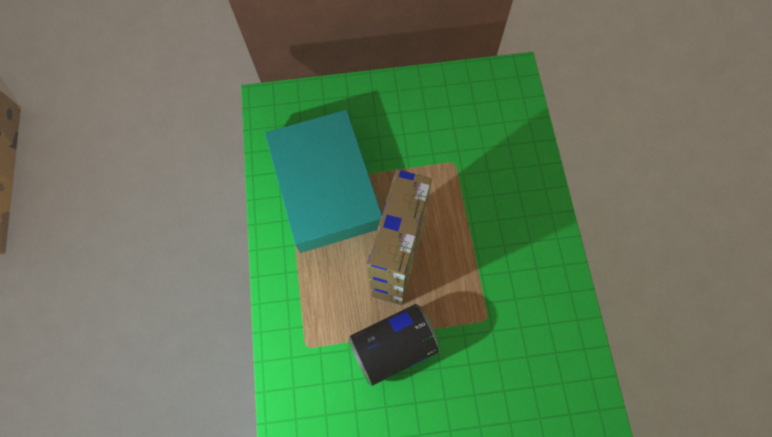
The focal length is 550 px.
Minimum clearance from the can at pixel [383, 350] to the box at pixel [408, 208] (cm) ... 1.2
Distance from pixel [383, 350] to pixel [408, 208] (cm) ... 19.7
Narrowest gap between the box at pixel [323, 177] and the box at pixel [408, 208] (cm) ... 1.4
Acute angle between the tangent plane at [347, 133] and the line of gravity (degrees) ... 90
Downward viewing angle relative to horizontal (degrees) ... 71
